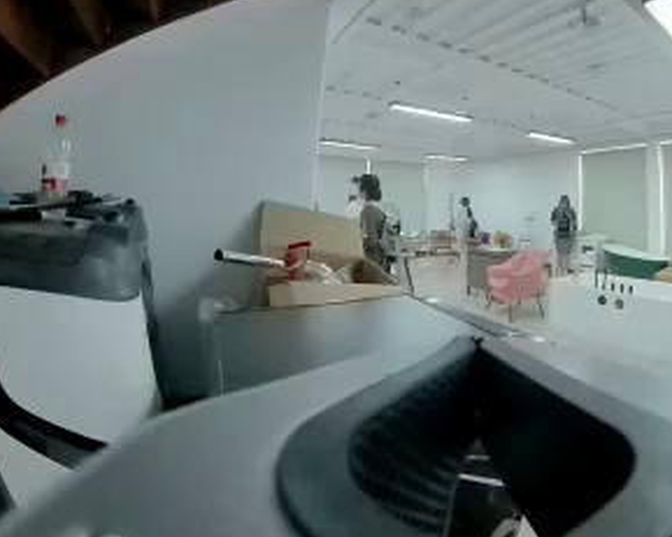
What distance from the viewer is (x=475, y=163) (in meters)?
6.468

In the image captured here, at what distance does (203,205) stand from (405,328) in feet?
4.480

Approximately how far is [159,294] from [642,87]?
4.916 m

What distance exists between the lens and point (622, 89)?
2.854 m

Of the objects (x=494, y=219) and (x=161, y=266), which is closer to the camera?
(x=161, y=266)

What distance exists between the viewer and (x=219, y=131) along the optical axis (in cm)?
180.3

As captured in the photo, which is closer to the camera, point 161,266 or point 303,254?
point 303,254

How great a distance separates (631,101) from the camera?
313.9 centimetres

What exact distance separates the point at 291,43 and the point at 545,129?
4.819 m

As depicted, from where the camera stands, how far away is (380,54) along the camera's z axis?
3.093m

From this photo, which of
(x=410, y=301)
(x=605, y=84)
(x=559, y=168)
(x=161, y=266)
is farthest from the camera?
(x=559, y=168)

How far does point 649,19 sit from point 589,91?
2.143m

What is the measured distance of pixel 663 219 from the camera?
419.7 centimetres

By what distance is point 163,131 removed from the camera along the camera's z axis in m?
1.700

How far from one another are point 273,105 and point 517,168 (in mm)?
5566

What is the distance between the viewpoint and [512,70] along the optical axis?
294.3 centimetres

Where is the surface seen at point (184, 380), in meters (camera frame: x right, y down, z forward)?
(-0.808, 0.598, 1.991)

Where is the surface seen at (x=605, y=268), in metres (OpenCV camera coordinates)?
(4.495, 0.253, 4.918)

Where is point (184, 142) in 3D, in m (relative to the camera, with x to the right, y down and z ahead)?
(-0.783, -0.578, 1.755)

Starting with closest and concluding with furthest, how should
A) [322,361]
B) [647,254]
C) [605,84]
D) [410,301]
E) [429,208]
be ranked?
[322,361] → [410,301] → [605,84] → [647,254] → [429,208]

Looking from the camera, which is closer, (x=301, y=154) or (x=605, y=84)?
(x=301, y=154)

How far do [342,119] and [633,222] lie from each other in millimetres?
5309

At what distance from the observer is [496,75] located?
310.6cm
